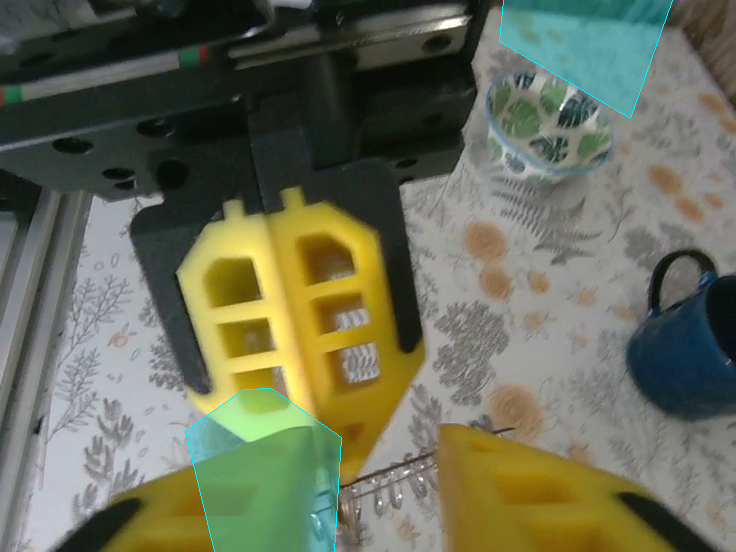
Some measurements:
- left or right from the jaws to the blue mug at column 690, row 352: right
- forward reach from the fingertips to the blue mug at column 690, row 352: 175 mm
